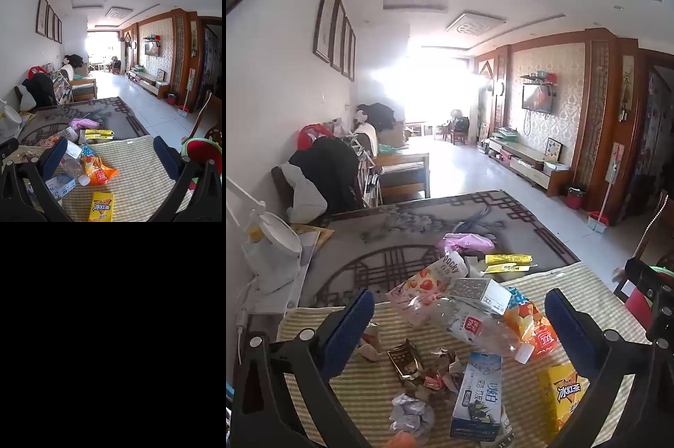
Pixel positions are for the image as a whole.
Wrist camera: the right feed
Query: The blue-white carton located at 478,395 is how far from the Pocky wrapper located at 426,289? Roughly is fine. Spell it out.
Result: twenty-two centimetres
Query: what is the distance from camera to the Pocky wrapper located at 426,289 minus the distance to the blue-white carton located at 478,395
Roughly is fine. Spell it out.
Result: nineteen centimetres
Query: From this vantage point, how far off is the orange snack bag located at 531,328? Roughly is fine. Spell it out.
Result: twenty-nine centimetres
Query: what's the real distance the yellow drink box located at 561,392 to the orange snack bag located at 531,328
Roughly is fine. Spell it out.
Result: twelve centimetres
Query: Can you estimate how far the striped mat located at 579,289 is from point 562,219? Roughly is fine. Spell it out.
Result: one hundred ninety-five centimetres
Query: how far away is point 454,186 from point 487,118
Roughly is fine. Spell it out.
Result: two hundred sixty centimetres
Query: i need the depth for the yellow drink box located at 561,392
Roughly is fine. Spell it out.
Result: nineteen centimetres
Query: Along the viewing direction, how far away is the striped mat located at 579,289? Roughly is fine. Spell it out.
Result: forty centimetres
